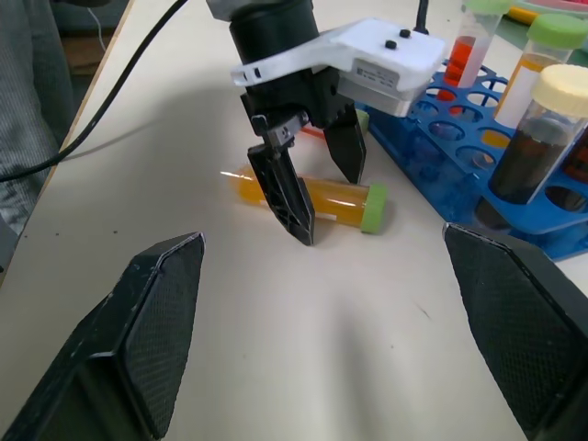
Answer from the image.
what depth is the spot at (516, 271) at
7.0 cm
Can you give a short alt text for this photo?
A black and white robot gripper reaches over a capped tube lying on a pale table beside a blue rack of tubes.
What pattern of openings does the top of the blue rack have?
Rows of round holes
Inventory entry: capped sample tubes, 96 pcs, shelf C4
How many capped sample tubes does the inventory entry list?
96 pcs
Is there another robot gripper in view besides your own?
Yes, another robot gripper is in view.
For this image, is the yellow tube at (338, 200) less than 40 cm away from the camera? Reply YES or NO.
YES
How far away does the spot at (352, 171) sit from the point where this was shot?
28.0 cm
